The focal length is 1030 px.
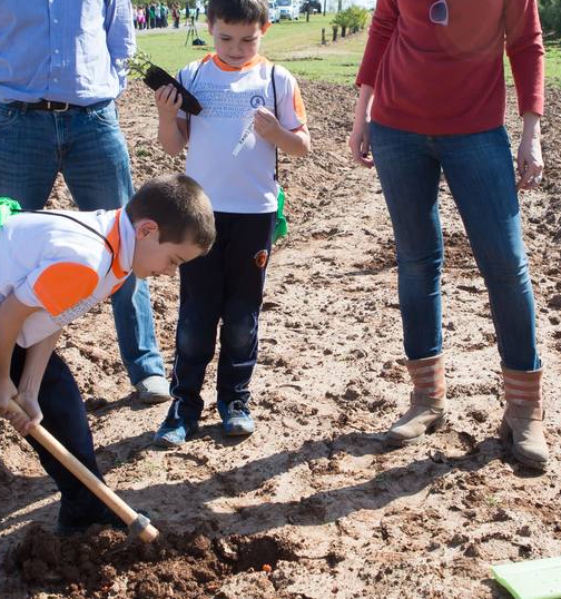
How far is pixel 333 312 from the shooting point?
6.08 m

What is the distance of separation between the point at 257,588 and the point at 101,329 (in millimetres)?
2794

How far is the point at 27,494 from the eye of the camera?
13.3 feet

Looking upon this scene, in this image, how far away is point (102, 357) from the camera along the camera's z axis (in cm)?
534

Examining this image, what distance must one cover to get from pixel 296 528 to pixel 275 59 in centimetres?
2740

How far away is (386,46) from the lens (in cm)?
406

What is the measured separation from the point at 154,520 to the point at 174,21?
193ft

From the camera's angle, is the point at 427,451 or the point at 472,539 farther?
the point at 427,451

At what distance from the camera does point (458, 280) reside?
656 centimetres

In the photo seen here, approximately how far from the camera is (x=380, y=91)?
3968 millimetres

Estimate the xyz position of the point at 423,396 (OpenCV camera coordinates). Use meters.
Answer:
(0.60, 0.41, 4.33)

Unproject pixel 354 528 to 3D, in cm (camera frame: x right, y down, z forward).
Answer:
(27, 82, 371)

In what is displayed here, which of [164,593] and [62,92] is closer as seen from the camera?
[164,593]

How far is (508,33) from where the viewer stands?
3789 millimetres

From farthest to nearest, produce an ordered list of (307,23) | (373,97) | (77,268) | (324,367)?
(307,23) → (324,367) → (373,97) → (77,268)

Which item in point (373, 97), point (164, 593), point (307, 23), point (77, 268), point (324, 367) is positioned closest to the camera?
point (77, 268)

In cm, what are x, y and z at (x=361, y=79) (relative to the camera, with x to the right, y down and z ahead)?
(33, -89, 415)

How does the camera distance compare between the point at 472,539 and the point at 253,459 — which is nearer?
the point at 472,539

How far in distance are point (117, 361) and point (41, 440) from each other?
217 centimetres

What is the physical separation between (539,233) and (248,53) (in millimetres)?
4495

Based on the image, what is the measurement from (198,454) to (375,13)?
6.28 ft

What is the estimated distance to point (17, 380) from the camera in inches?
132

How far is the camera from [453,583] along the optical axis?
3320 millimetres
